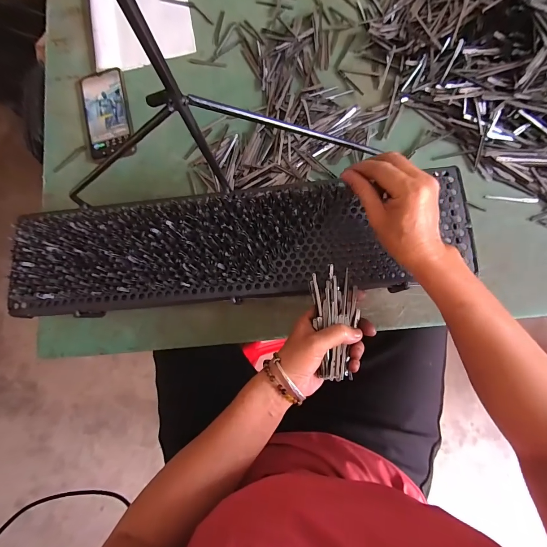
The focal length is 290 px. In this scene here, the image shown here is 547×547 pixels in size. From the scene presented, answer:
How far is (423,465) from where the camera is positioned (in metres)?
0.415

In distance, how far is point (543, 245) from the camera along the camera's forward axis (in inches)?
16.14

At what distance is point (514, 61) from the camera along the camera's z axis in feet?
1.322

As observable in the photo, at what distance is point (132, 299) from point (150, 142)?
0.865 ft

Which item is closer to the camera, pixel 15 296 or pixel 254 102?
pixel 15 296

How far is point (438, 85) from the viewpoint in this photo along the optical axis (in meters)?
0.433

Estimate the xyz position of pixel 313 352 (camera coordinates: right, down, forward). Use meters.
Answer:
(0.041, 0.081, 0.303)

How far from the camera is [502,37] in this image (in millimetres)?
414

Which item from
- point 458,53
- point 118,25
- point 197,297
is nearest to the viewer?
point 197,297

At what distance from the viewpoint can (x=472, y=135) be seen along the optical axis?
1.415 ft

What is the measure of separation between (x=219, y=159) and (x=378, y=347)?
15.20 inches

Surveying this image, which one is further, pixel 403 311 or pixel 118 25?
pixel 118 25

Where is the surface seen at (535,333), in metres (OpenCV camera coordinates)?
(0.867, 0.200, 0.971)

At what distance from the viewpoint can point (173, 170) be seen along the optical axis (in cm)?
48.8

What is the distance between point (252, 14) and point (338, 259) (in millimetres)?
470

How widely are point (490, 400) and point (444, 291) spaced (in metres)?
0.121

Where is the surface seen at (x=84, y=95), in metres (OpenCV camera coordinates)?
(-0.326, -0.307, 0.506)

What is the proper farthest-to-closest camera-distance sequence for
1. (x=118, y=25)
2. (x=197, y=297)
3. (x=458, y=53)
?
(x=118, y=25), (x=458, y=53), (x=197, y=297)

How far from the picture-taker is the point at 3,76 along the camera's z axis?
3.153 ft

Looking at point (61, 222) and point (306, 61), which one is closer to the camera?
point (61, 222)

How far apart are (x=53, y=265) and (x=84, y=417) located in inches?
37.09

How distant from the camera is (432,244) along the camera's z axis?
286 mm

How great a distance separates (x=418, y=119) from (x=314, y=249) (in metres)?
0.278
